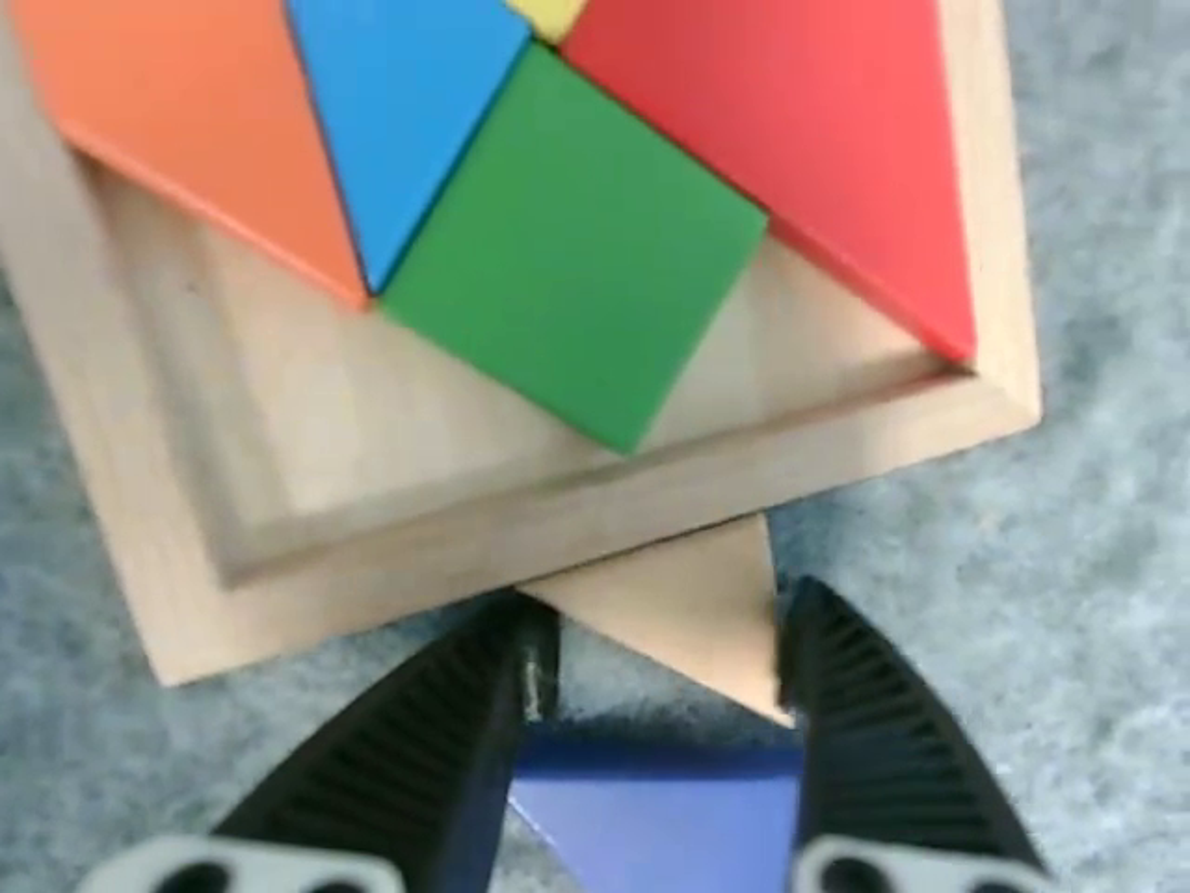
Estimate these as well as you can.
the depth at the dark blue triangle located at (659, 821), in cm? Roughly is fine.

approx. 12 cm

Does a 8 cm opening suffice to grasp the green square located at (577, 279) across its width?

yep

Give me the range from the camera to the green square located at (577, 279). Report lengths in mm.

approx. 98 mm

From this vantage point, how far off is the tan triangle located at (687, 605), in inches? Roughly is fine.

approx. 5 in

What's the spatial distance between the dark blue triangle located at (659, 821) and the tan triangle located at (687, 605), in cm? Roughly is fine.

approx. 3 cm

